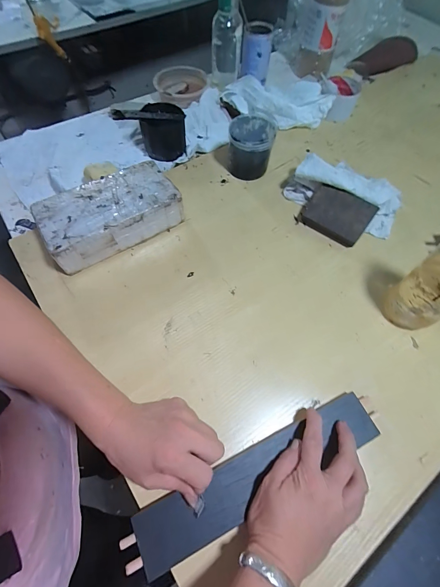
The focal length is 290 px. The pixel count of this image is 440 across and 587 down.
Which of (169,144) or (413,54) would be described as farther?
(413,54)

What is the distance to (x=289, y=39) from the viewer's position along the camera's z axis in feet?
2.64

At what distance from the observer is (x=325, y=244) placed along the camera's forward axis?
48.9cm

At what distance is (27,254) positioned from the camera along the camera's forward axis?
1.474ft

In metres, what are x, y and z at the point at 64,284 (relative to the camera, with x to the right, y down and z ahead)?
(-0.234, -0.014, 0.432)

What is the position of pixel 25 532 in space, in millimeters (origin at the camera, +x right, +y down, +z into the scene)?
(-174, 214, 258)

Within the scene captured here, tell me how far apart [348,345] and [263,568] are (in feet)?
0.88

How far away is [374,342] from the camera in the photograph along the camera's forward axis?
409mm

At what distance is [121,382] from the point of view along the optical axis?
0.36 meters

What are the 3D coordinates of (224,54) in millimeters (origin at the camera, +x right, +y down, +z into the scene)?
(11, -580, 699)

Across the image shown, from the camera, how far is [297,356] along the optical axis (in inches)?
15.62

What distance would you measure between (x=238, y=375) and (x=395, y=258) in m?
0.33

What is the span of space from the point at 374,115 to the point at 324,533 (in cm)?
78.2

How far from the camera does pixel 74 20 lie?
918 mm

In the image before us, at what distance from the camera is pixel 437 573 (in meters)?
0.28

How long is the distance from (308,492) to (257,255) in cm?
32.1

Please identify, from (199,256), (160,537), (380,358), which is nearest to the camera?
(160,537)

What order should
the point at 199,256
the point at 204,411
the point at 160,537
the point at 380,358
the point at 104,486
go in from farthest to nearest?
the point at 104,486
the point at 199,256
the point at 380,358
the point at 204,411
the point at 160,537

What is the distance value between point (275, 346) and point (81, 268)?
12.24 inches

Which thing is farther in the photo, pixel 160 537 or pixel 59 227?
pixel 59 227

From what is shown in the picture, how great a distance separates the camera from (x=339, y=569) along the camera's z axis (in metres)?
0.30

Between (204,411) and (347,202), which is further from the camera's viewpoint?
(347,202)

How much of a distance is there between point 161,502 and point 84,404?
136 mm
